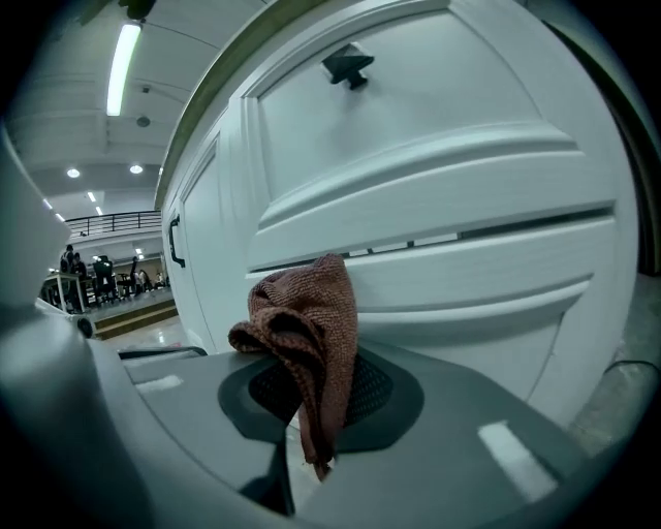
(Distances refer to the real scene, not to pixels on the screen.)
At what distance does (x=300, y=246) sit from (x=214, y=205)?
16.9 cm

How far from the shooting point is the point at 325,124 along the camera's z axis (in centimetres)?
8.6

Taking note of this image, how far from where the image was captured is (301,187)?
0.335 ft

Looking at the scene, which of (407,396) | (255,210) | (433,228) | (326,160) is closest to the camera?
(407,396)

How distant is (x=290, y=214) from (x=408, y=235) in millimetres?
77

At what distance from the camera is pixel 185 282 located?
309 mm

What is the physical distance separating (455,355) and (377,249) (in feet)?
0.277

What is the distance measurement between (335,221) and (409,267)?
0.157 ft

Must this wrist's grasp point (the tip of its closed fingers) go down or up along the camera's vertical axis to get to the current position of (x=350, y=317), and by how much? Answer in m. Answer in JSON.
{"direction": "up", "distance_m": 0.020}

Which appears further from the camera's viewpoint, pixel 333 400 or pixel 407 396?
pixel 333 400

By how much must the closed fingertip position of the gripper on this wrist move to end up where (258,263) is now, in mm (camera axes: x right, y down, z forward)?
(-56, -48, 24)

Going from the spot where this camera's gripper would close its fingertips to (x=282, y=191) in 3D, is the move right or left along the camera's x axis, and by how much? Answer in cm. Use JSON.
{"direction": "left", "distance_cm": 3.0}

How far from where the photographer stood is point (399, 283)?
0.077 m

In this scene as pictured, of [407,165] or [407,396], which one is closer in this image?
[407,396]

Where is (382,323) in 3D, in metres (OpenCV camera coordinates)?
(0.031, 0.039, 0.086)

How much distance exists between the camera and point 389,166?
7.0cm

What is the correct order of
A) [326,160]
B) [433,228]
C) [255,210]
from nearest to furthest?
[433,228], [326,160], [255,210]

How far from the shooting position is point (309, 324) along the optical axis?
0.077m

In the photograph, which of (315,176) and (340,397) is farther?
(315,176)

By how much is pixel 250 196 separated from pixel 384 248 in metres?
0.120

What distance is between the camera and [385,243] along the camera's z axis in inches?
3.09

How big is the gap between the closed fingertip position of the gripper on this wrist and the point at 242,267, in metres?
0.107

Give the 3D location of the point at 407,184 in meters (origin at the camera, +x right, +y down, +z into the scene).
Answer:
(0.038, -0.036, 0.067)

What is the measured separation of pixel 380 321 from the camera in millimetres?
86

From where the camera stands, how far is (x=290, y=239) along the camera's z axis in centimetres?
10.8

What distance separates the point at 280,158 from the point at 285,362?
0.461 ft

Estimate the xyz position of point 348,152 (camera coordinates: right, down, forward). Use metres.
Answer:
(0.011, -0.064, 0.083)
